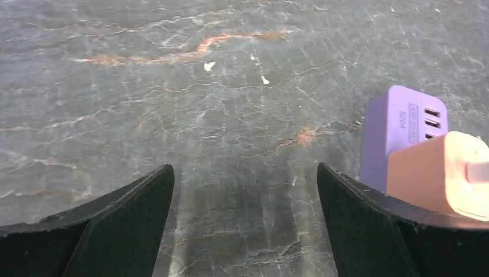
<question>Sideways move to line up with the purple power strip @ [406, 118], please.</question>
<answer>11.8 cm to the right.</answer>
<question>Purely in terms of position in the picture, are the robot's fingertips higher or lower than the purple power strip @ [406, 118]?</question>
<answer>Lower.</answer>
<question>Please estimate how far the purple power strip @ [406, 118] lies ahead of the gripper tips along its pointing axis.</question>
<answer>Around 4.5 cm.</answer>
